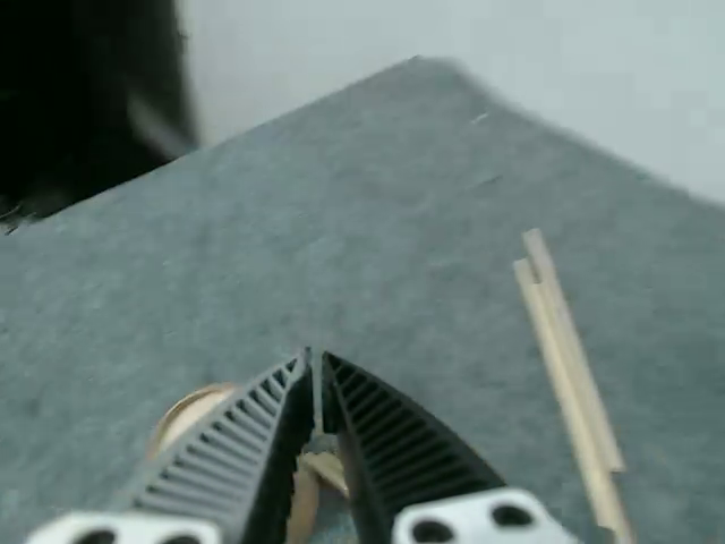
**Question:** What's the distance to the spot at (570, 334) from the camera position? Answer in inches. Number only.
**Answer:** 13.2

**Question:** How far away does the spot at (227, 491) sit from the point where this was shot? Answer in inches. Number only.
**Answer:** 3.2

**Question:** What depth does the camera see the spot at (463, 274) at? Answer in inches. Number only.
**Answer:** 14.3

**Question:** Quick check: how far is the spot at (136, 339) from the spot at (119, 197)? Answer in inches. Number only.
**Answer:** 5.6

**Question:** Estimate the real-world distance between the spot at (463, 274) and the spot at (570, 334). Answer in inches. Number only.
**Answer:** 3.1

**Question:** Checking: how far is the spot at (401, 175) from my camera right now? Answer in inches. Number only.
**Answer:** 17.1

